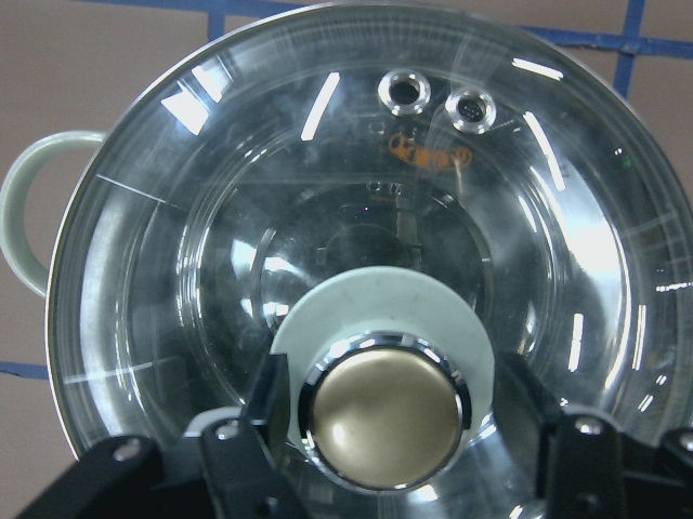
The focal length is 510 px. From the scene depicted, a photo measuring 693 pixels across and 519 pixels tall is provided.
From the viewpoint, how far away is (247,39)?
0.174m

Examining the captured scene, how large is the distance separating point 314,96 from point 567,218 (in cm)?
9.7

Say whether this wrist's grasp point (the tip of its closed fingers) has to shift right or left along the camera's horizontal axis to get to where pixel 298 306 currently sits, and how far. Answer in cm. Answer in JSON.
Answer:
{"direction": "left", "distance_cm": 2.8}

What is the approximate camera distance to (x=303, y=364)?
14.3 centimetres

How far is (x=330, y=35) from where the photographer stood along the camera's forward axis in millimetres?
175

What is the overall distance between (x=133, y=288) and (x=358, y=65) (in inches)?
4.66

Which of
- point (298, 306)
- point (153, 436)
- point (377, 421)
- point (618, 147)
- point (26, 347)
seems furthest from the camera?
point (26, 347)

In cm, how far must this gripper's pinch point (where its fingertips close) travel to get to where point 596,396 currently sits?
9.3

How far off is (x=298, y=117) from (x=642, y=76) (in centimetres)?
23.4

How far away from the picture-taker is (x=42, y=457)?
13.49 inches

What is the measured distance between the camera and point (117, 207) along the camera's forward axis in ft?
0.597

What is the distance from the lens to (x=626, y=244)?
7.17 inches

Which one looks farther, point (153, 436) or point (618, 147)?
point (153, 436)

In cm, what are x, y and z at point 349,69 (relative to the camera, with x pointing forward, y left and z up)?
(17.9, 0.2, 6.6)

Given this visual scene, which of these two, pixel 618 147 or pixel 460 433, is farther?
pixel 618 147

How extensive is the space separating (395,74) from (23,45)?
0.829ft

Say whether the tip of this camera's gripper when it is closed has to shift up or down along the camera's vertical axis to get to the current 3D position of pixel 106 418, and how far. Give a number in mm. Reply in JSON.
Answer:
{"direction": "down", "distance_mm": 21}

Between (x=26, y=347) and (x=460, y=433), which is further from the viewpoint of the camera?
(x=26, y=347)

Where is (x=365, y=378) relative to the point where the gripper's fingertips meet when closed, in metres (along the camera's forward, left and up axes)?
(-0.035, 0.009, 0.009)

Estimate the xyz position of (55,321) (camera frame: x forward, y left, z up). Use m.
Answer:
(0.178, 0.105, -0.023)

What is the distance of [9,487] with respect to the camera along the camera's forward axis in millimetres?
347

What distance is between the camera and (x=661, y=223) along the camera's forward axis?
6.88 inches

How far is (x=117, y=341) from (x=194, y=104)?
9.3 centimetres

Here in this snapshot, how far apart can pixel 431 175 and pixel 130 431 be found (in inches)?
5.84

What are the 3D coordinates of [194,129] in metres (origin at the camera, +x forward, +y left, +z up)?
(0.185, 0.059, 0.047)

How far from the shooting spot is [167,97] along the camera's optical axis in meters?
0.178

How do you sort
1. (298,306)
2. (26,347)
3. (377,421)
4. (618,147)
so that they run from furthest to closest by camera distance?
(26,347) → (618,147) → (298,306) → (377,421)
